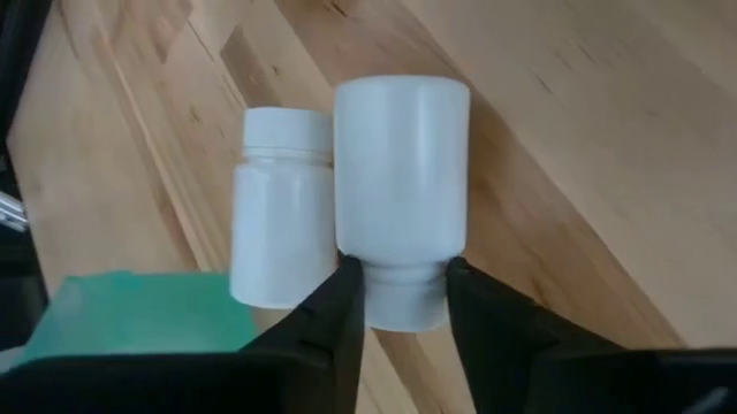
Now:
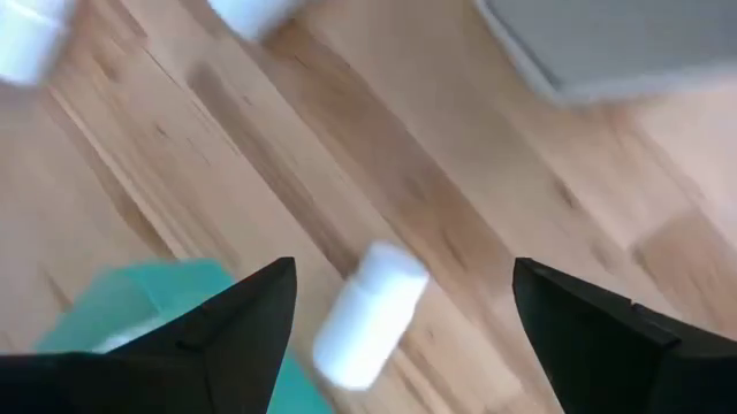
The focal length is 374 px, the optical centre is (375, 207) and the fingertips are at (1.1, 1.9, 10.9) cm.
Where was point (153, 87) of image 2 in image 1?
[192, 65]
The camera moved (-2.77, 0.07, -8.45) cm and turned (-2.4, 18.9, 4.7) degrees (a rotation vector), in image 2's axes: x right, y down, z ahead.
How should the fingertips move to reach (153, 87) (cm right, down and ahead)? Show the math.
Same point in image 1: (192, 65)
Lens distortion: small
With the camera's turn undone = (192, 65) rotated by (2.4, -18.9, -4.7) degrees = (-22, 30)
Parallax in x = -22 - 153 = -175 px
Pixels from centre = -22 - 375 = -397 px
Depth = (focal length * move right - pixels from centre * move ahead) / parallax = (374 * (-2.77) - (-397) * (-8.45)) / (-175) = (-1035.98 - 3354.65) / (-175) = -4390.63 / (-175) = 25.1 cm
Right of the camera: about -15.1 cm
Down from the camera: about -8.2 cm
Offset = (right, down, depth) - fingertips = (-15.1, -8.2, 25.1) - (1.1, 1.9, 10.9) = (-16.2, -10.1, 14.2) cm
Would closing now pinch that exact spot? no
